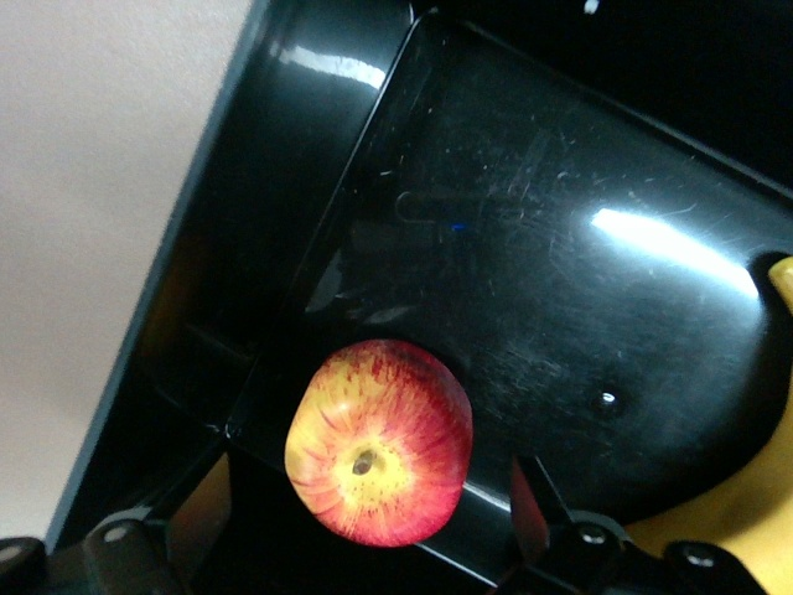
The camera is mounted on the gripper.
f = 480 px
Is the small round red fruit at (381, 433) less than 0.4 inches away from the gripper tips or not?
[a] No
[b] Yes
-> a
